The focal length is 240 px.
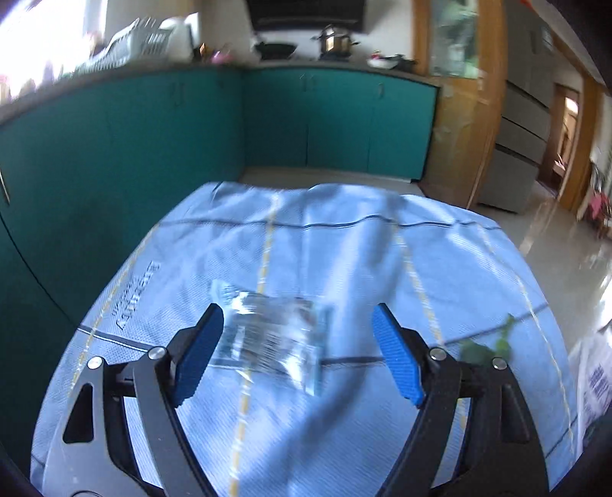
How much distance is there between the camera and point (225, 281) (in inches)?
8.24

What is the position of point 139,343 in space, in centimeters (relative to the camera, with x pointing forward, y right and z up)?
(15.2, -13.1, -8.2)

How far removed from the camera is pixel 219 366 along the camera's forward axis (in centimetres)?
14.7

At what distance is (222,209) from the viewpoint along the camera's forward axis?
0.947ft

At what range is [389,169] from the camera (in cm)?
150.4

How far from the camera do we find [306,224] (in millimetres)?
277

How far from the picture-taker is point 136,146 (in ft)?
1.770

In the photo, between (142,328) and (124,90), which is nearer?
(142,328)

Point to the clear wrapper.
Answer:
(270, 340)

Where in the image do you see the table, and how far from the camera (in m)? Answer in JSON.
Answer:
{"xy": [440, 249], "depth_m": 0.247}

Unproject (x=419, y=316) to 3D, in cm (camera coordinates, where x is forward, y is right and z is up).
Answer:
(17.9, 10.8, -6.2)

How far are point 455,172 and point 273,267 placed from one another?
1.295 metres

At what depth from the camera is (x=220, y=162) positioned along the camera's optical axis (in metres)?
1.161

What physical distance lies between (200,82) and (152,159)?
1.505 ft

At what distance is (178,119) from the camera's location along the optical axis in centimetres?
71.9

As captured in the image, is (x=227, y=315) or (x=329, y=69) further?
(x=329, y=69)

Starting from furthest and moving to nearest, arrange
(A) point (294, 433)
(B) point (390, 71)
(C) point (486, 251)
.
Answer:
(B) point (390, 71)
(C) point (486, 251)
(A) point (294, 433)

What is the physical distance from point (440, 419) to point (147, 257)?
286 mm

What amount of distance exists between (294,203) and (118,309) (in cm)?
24.1
